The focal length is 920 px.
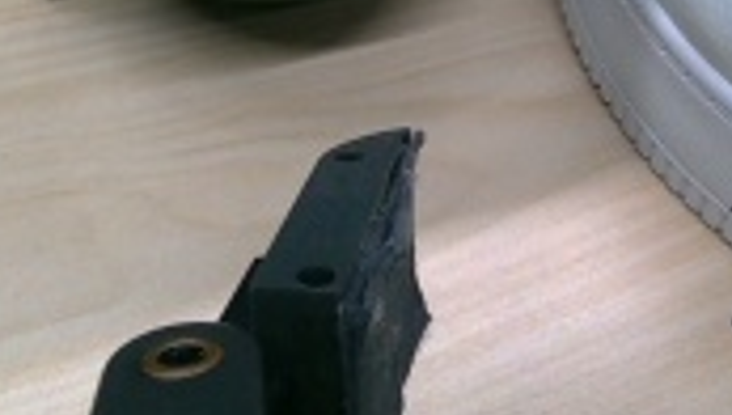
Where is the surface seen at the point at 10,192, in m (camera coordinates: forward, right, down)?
(0.185, -0.066, -0.003)

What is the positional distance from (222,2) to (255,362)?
15.9cm

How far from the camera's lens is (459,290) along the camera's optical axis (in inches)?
6.59

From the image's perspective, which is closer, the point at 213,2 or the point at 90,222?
the point at 90,222

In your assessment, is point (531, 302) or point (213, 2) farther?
point (213, 2)

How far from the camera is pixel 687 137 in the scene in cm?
16.9

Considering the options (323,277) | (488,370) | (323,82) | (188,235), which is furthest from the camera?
(323,82)

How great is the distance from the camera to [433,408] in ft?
0.502

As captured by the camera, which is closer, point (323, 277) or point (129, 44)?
point (323, 277)

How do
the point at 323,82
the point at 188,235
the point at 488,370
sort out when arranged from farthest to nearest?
the point at 323,82 → the point at 188,235 → the point at 488,370

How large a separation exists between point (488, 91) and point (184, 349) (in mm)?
135

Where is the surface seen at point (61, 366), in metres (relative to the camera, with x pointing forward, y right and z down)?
(0.161, -0.049, 0.026)

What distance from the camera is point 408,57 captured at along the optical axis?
0.678ft

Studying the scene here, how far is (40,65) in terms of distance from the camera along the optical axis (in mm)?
207

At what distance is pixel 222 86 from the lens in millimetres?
202

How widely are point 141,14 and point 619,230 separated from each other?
119mm

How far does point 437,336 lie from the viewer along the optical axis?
16.2cm

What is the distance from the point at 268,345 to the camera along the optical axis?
77 millimetres

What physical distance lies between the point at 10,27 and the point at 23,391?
0.093m

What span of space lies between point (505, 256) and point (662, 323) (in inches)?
1.23

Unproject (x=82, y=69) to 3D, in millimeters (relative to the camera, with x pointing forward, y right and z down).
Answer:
(206, -60, -30)

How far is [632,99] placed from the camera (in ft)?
0.600

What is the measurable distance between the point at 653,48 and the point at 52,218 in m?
0.118
